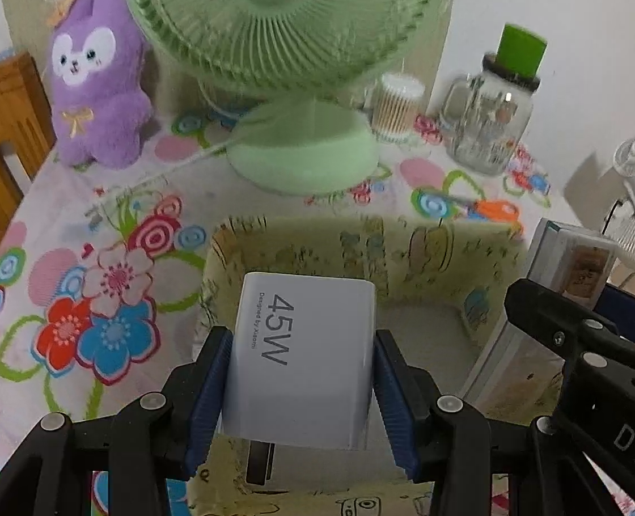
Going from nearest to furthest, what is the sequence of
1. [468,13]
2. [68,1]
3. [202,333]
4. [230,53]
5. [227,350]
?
[227,350]
[202,333]
[230,53]
[68,1]
[468,13]

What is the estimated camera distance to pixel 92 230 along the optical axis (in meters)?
0.295

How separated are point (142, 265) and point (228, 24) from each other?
0.686 feet

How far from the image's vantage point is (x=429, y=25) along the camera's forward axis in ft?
0.640

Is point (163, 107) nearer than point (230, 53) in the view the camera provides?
No

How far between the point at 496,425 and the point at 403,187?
0.321 meters

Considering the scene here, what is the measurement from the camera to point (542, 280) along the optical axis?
0.387 ft

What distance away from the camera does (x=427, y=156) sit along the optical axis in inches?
16.03

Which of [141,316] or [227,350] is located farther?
[141,316]

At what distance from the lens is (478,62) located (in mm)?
417

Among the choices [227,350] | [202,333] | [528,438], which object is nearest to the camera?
[528,438]

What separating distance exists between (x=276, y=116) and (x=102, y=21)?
231 mm

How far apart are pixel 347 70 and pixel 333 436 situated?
0.756ft

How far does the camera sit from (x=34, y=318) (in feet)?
0.760

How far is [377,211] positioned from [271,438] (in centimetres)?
27.7

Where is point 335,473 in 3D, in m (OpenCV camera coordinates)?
(0.013, 0.138, 0.193)

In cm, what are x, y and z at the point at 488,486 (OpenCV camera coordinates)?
(3.4, 4.5, 5.1)

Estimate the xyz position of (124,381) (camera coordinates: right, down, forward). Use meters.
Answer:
(-0.141, 0.093, 0.217)

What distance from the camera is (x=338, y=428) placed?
9.3 cm

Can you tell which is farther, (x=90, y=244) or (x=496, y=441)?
(x=90, y=244)

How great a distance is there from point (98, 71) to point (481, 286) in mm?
410

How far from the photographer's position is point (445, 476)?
5.8 centimetres

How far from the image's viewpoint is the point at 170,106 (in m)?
0.415
